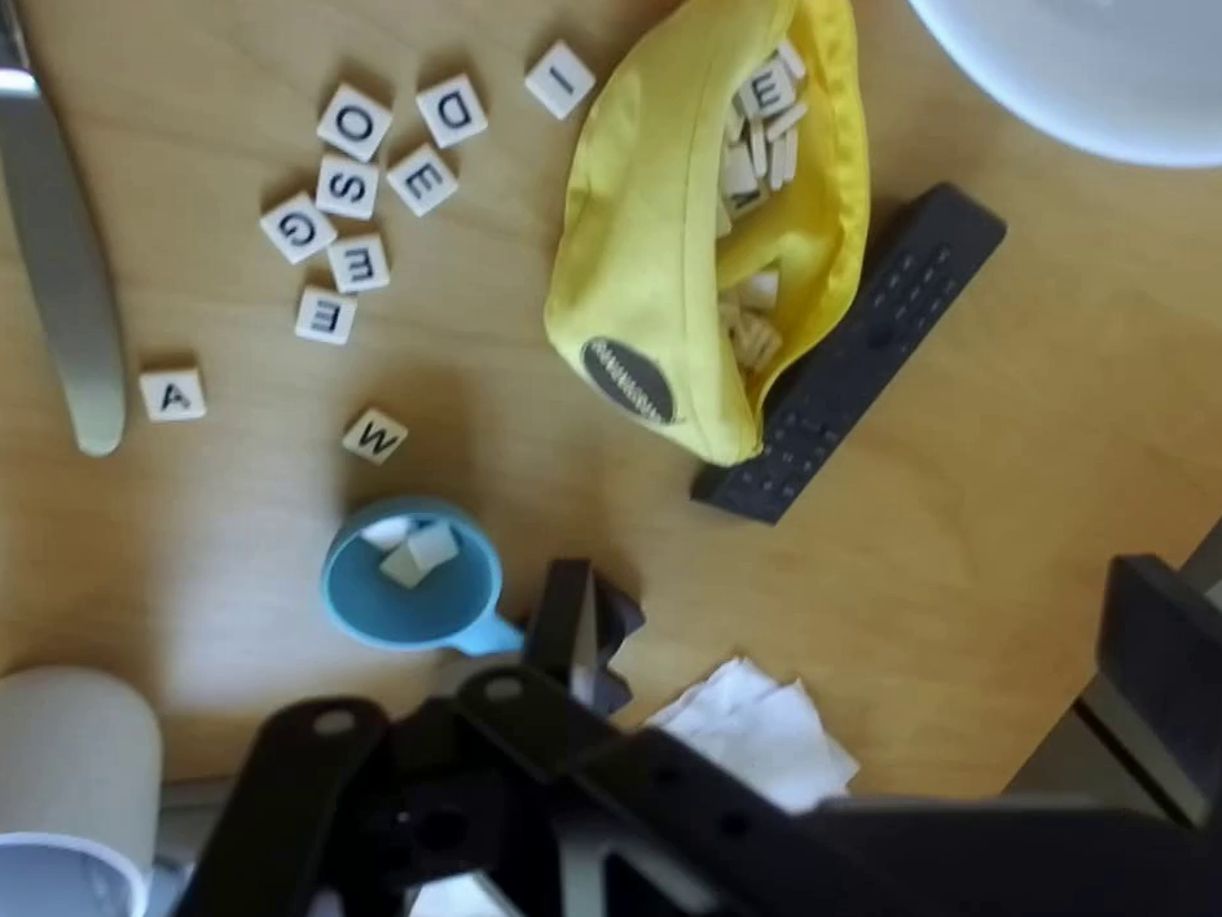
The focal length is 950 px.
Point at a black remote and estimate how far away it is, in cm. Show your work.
Location: (943, 237)
Edge pixels: (726, 509), (971, 200)
Size in pixels = sqrt((971 - 726)^2 + (509 - 200)^2) = 394 px
True size: about 17.2 cm
Depth = focal length * true size / size in pixels = 950 * 17.2 / 394 = 41.5 cm
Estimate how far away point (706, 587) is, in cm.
49.4
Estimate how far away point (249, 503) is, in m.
0.388
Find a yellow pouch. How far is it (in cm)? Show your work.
Location: (644, 263)
Edge pixels: (568, 192), (863, 247)
Size in pixels = sqrt((863 - 568)^2 + (247 - 192)^2) = 300 px
True size: about 11.4 cm
Depth = focal length * true size / size in pixels = 950 * 11.4 / 300 = 36.1 cm
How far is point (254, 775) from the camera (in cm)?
9.8
